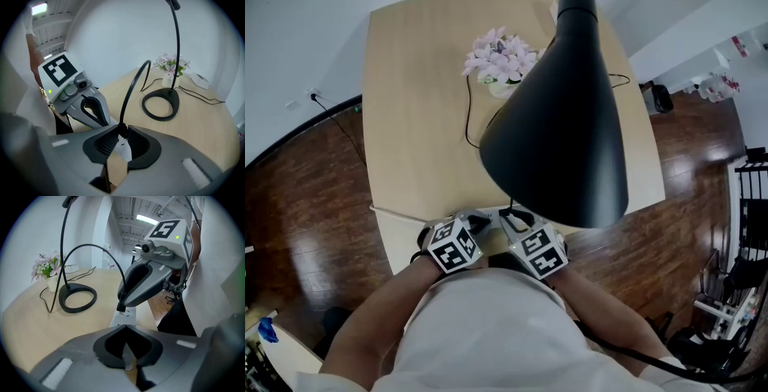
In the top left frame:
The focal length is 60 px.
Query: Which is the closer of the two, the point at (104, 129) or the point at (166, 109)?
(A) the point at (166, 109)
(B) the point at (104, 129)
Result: B
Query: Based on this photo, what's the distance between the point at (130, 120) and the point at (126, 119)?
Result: 17 millimeters
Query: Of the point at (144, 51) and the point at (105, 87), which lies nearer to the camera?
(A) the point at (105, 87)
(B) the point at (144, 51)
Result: A
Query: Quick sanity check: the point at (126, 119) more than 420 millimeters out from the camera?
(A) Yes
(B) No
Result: B
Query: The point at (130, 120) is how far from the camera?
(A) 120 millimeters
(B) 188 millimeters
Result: B
